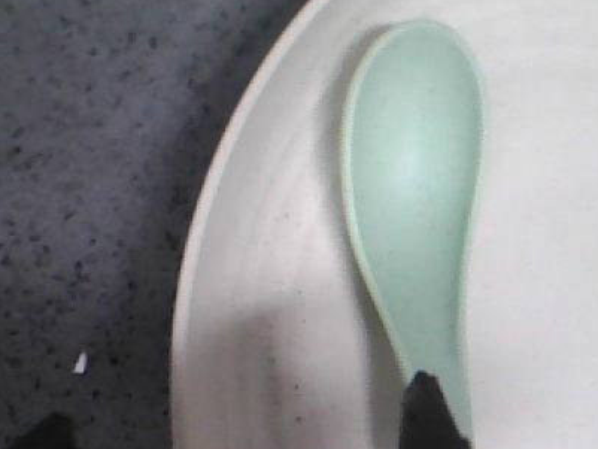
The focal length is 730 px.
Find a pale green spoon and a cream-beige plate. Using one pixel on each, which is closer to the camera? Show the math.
Pale green spoon: at (412, 127), depth ~ 16.0 cm
Cream-beige plate: at (583, 312), depth ~ 20.0 cm
Depths: 16.0 < 20.0
Answer: pale green spoon
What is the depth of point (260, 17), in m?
0.178
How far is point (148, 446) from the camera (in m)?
0.168
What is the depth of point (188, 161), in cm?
17.2
